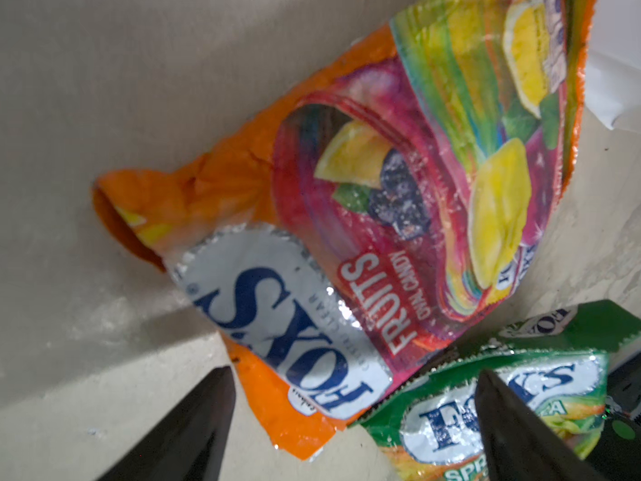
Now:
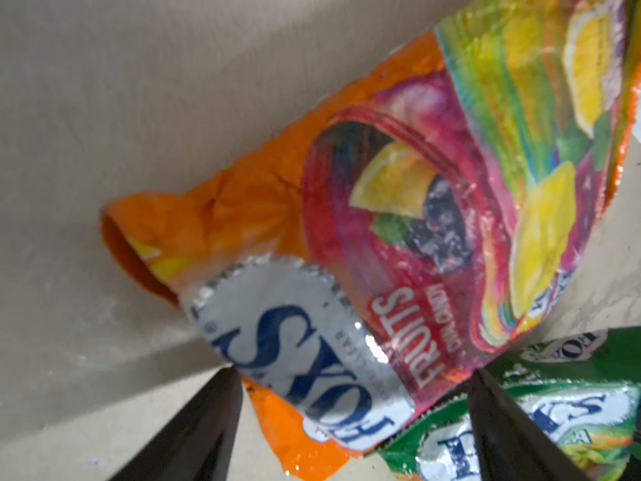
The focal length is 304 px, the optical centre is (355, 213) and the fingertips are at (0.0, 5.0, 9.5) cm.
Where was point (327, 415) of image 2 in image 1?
[306, 378]
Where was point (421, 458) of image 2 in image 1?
[404, 430]
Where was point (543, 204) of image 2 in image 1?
[494, 177]
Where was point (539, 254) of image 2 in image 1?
[497, 226]
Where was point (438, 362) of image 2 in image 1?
[409, 329]
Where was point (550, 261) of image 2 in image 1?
[510, 234]
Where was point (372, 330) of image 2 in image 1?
[343, 295]
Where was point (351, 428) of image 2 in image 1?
[331, 393]
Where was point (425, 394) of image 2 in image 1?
[399, 361]
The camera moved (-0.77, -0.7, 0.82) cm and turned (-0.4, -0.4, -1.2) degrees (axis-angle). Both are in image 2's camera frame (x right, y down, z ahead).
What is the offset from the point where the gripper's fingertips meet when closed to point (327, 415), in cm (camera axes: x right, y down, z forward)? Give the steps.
In image 1: (306, 378)
Lens distortion: small
Without the rotation = (306, 378) rotated by (0.4, 0.4, 1.2) degrees = (305, 374)
Parallax in y = 374 − 415 = -41 px
Pixels from centre = 374 − 213 = 161 px
Depth = (focal length × move down − pixels from centre × move ahead) ÷ parallax = (304 × (-0.7) − 161 × 0.82) ÷ (-41) = (-212.8 − 132.02) ÷ (-41) = -344.82 ÷ (-41) = 8.4 cm
Right of the camera ≈ -0.8 cm
Down from the camera ≈ 5.2 cm
From the fingertips = (right, down, depth) − fingertips = (-0.8, 5.2, 8.4) − (0.0, 5.0, 9.5) = (-0.8, 0.2, -1.1) cm
Between the fingers? yes
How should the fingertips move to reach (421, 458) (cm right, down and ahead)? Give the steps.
In image 1: (404, 430)
Lens distortion: small
Without the rotation = (404, 430) rotated by (0.4, 0.4, 1.2) degrees = (401, 428)
Parallax in y = 428 − 458 = -30 px
Pixels from centre = 428 − 213 = 215 px
Depth = (focal length × move down − pixels from centre × move ahead) ÷ parallax = (304 × (-0.7) − 215 × 0.82) ÷ (-30) = (-212.8 − 176.3) ÷ (-30) = -389.1 ÷ (-30) = 13.0 cm
Right of the camera ≈ 2.8 cm
Down from the camera ≈ 9.8 cm
From the fingertips = (right, down, depth) − fingertips = (2.8, 9.8, 13.0) − (0.0, 5.0, 9.5) = (2.8, 4.8, 3.5) cm
Between the fingers? no
